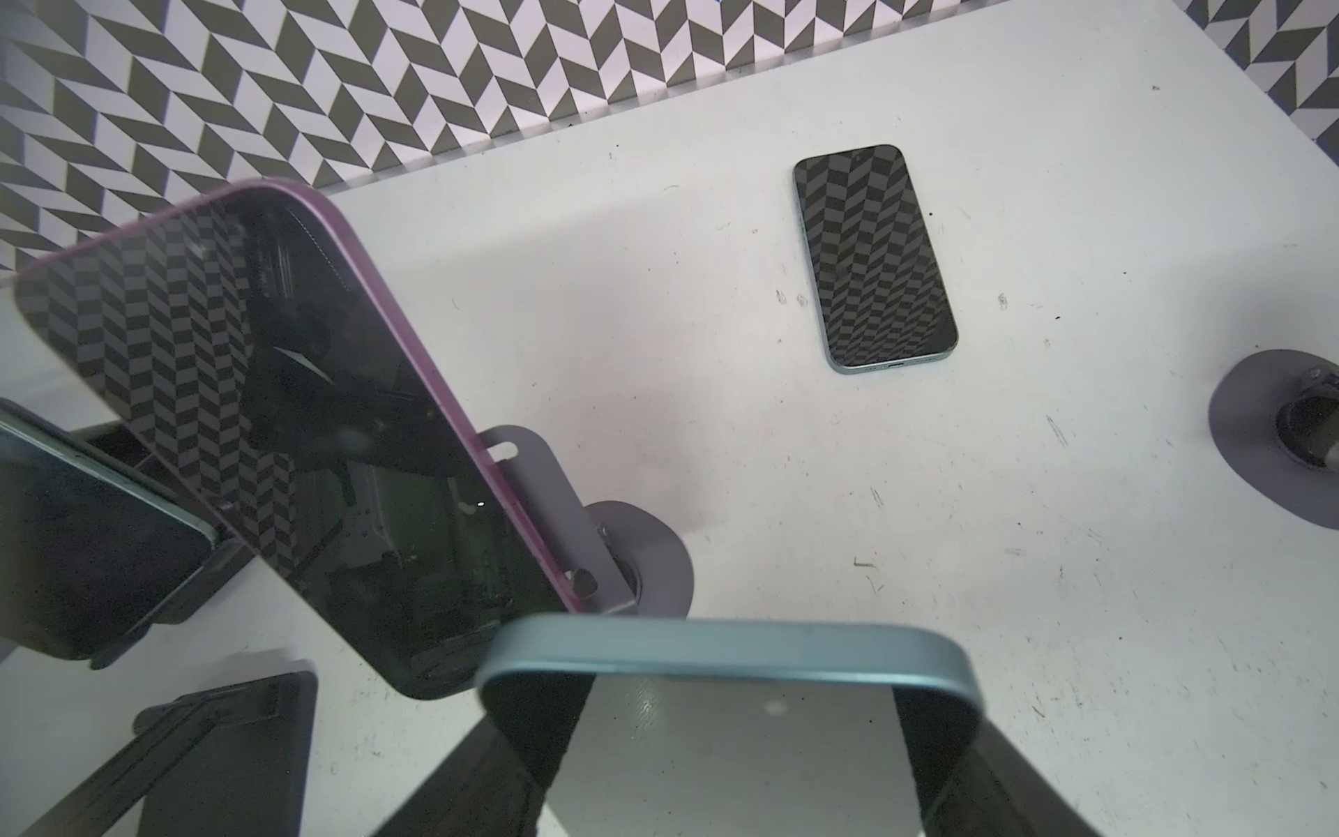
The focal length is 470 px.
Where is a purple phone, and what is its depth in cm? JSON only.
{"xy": [225, 315], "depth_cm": 10.4}
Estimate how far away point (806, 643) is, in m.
0.06
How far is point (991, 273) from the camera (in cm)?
27.6
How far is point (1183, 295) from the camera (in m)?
0.26
